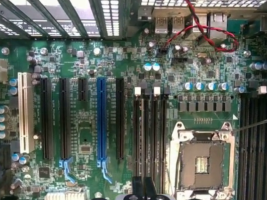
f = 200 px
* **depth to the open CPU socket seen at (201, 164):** 22.8 centimetres
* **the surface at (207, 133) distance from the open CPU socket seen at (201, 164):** 3.7 centimetres
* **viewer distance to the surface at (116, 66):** 22.1 centimetres
